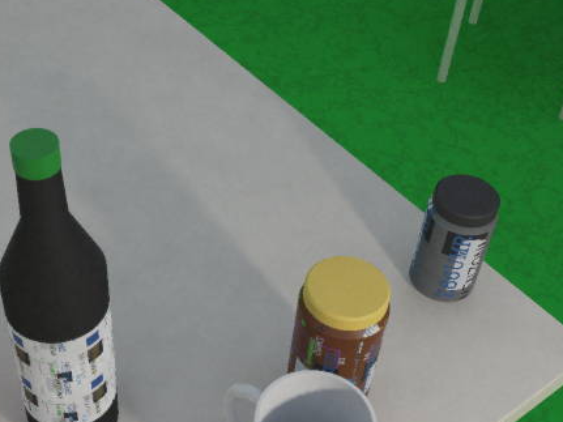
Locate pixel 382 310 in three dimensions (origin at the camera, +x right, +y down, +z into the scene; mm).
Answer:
(75, 74, 663)

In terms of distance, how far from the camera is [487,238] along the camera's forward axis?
81.8 cm

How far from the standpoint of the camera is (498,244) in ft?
7.499

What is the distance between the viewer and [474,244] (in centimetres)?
81.3

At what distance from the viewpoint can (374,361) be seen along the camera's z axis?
2.322 ft

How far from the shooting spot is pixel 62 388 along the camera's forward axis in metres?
0.654

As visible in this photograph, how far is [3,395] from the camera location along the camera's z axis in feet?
2.473

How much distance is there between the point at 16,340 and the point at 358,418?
26.0 cm

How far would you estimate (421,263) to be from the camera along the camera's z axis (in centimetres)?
85.4

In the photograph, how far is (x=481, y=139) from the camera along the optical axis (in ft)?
8.507

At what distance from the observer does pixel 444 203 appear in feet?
2.628

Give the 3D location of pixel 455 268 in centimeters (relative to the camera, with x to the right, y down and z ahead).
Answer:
(16.2, 5.4, 83.3)

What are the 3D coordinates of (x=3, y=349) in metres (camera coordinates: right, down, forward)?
(-0.251, 0.125, 0.788)
